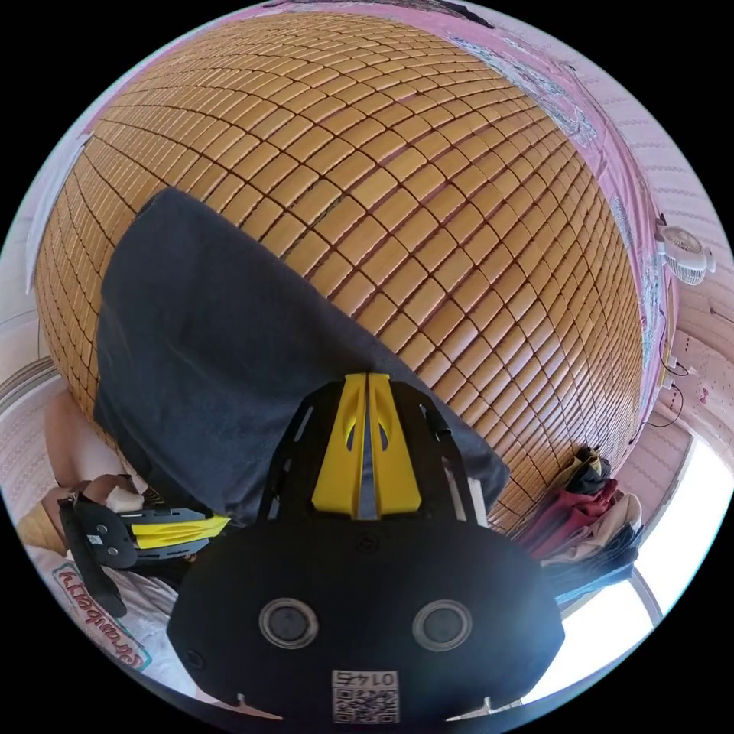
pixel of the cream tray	no cream tray in this image
